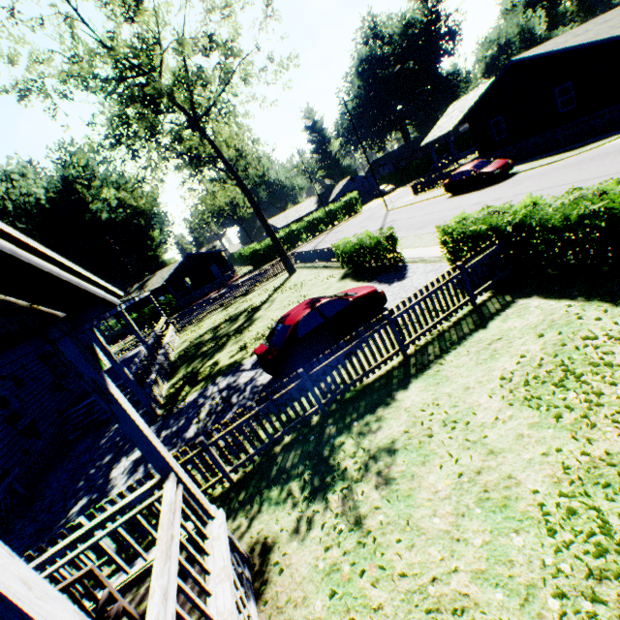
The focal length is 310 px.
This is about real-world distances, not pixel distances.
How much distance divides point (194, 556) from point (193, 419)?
7.37 m

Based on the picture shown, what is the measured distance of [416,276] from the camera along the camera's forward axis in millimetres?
12516

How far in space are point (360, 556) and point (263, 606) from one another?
1.49 metres

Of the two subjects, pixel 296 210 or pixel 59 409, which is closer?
pixel 59 409

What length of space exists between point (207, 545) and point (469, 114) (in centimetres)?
3444

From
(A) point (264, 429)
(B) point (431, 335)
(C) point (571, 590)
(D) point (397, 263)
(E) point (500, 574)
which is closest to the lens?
(C) point (571, 590)

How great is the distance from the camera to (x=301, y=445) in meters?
6.77

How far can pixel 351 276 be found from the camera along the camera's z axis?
17250 millimetres

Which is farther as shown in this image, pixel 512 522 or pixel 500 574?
pixel 512 522

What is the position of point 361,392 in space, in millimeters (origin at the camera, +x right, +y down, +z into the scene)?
(1239, 1980, 7410)

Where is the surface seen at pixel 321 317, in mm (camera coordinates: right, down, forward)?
(348, 227, 9688)

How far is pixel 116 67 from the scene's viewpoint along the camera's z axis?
18.3 meters

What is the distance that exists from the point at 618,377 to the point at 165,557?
256 inches

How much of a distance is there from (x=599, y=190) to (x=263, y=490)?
9.67 metres

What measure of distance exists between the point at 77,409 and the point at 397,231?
21.7 m

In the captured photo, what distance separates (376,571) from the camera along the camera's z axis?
3961mm

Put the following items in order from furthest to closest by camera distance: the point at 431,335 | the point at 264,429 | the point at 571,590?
the point at 431,335
the point at 264,429
the point at 571,590

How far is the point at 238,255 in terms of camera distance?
2901 inches

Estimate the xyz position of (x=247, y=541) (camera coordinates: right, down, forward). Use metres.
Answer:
(-1.06, 3.92, 5.26)

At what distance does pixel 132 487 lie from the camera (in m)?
6.11

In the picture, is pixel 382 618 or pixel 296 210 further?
pixel 296 210

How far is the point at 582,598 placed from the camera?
2.95m

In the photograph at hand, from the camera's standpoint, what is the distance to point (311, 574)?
14.1ft
